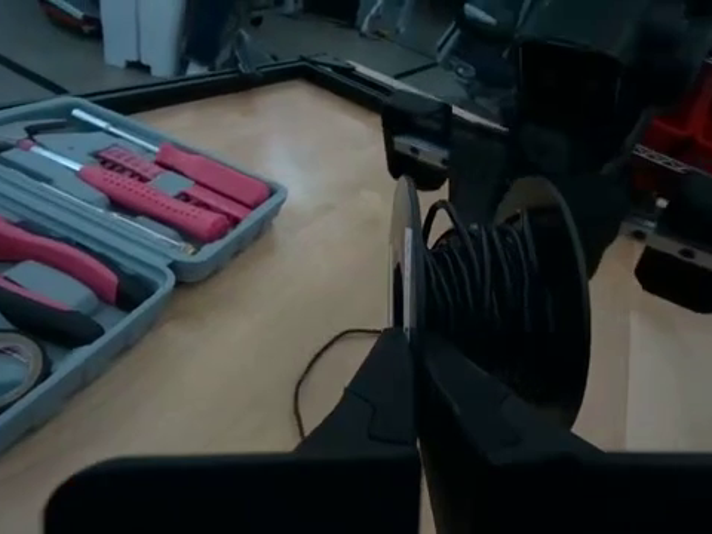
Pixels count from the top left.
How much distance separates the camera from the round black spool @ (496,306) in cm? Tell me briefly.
Somewhere near 12.3 centimetres.
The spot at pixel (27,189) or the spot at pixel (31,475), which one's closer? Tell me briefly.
Looks like the spot at pixel (31,475).
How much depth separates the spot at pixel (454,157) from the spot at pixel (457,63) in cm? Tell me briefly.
277.0 centimetres, approximately.
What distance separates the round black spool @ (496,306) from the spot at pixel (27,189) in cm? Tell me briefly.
Roughly 28.6 centimetres.
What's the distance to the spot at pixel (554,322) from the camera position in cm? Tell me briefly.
It's roughly 11.7 centimetres from the lens.
